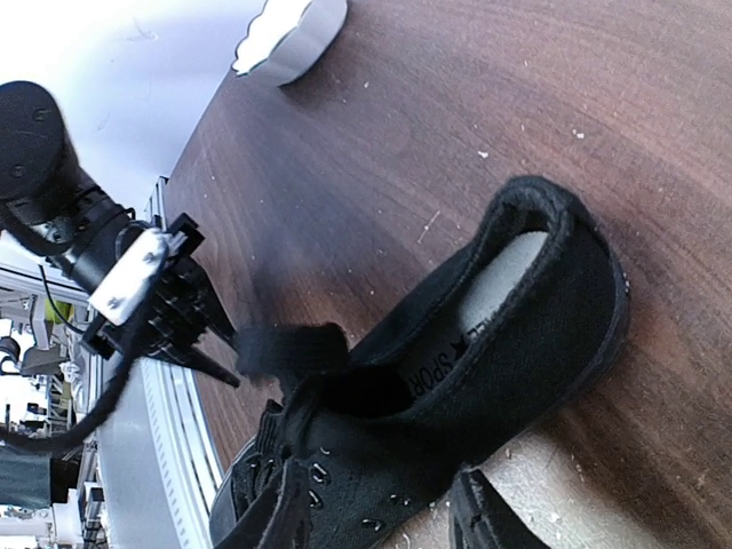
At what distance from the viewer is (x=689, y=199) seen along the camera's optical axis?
0.349 ft

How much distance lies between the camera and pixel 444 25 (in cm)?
21.4

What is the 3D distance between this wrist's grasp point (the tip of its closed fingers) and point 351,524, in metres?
0.049

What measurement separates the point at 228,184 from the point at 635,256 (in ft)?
1.183

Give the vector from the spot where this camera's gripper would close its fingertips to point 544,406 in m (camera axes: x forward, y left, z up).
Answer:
(0.006, -0.047, 0.016)

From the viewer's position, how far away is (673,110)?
114 mm

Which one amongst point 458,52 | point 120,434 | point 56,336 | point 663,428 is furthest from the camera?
point 56,336

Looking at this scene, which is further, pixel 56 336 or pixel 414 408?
pixel 56 336

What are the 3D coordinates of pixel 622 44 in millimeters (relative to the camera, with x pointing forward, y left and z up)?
(132, -116, 105)

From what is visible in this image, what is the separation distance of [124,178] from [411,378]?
0.678m

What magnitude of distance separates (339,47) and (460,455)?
1.041ft

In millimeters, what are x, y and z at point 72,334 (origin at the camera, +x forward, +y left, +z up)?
(676, 663, -139)

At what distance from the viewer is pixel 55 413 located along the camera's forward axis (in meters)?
2.527

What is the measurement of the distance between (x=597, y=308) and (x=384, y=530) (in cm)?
10.8

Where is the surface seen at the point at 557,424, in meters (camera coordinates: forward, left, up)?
(0.123, -0.068, -0.056)

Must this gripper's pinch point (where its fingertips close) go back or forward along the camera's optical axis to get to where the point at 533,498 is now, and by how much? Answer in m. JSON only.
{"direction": "forward", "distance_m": 0.028}

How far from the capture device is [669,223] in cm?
11.1

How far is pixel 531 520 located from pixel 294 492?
9.7cm

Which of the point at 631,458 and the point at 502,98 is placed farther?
the point at 502,98

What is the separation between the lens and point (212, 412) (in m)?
0.293

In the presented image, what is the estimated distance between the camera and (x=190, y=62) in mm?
503

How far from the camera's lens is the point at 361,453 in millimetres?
110

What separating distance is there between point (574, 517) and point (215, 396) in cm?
27.5

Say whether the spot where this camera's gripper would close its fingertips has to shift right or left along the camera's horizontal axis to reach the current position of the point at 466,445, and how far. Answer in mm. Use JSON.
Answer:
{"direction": "right", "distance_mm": 26}

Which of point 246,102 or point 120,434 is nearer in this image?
point 246,102

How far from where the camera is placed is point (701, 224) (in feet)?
0.335

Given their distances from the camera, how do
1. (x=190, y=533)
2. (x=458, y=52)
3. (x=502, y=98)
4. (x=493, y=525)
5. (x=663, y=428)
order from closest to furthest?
(x=493, y=525), (x=663, y=428), (x=502, y=98), (x=458, y=52), (x=190, y=533)
